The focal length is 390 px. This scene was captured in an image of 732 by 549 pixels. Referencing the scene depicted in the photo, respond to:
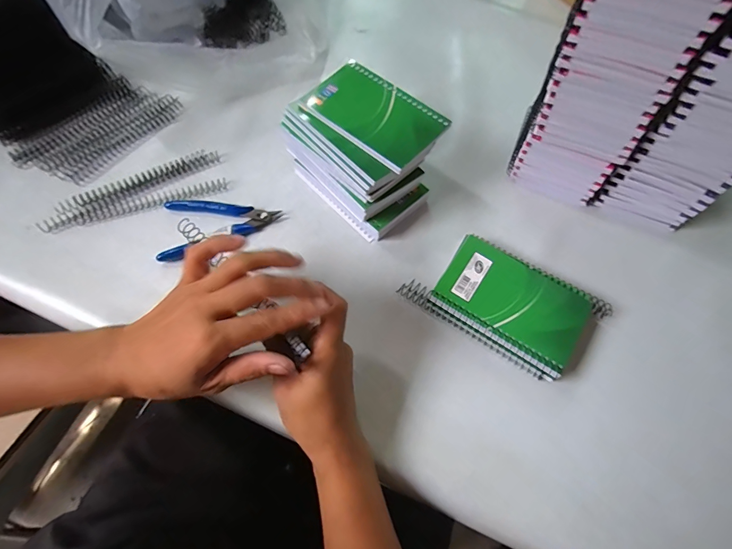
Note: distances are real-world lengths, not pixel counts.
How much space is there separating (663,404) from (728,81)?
27.1cm

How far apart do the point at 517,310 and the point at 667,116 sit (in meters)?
0.213

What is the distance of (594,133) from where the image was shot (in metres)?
0.368

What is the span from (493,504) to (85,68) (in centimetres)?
63.8

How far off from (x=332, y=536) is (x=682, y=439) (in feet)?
1.042

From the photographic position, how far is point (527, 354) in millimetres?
338

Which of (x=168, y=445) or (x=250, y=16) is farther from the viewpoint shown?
(x=250, y=16)

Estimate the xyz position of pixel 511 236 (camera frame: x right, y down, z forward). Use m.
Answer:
(0.157, -0.041, 0.418)

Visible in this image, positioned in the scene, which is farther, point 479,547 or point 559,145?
point 479,547

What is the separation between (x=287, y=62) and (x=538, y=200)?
0.355 m

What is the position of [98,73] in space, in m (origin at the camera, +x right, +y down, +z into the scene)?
(-0.334, -0.252, 0.486)

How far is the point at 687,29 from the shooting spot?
27.7cm

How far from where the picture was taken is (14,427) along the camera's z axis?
1.517 ft

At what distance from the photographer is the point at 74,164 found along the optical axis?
0.430 metres

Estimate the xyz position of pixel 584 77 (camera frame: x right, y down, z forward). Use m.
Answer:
(0.187, -0.169, 0.334)

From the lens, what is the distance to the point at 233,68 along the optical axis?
486 mm

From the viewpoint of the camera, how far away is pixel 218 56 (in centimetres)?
48.8

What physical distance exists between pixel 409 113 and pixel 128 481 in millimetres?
460

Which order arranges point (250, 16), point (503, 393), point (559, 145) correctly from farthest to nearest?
point (250, 16), point (559, 145), point (503, 393)

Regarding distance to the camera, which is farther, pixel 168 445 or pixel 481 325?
pixel 168 445

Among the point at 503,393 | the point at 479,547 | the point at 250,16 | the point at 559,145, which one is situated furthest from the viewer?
the point at 479,547

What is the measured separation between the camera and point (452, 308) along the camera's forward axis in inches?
13.97

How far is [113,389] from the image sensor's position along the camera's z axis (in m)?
0.252
